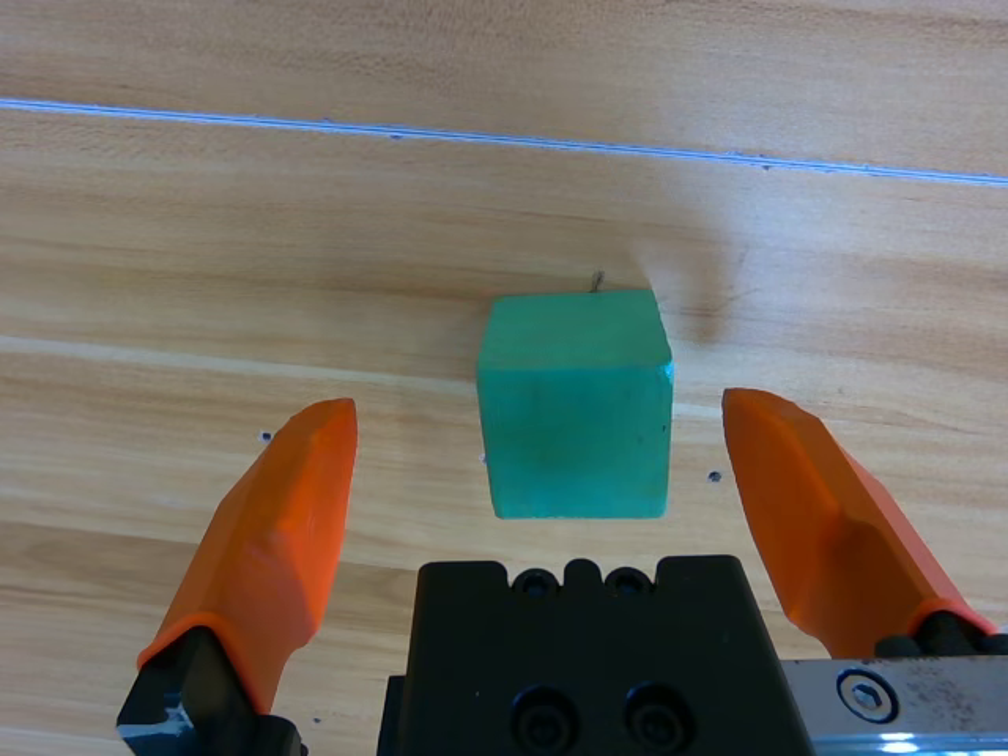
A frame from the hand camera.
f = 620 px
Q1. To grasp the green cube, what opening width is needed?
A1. 3.9 cm

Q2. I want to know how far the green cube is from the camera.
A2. 12.8 cm

